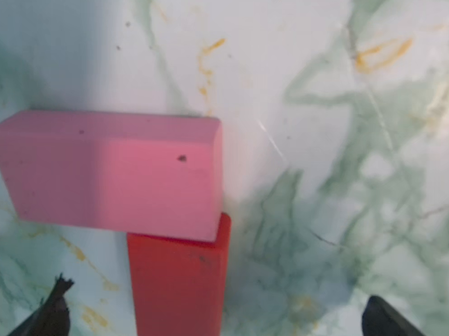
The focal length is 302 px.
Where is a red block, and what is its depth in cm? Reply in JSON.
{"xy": [178, 298], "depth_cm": 9.7}
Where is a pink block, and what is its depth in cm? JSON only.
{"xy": [108, 172], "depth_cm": 7.8}
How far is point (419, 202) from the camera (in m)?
0.08
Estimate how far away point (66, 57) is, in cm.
8.2
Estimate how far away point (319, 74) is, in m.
0.07
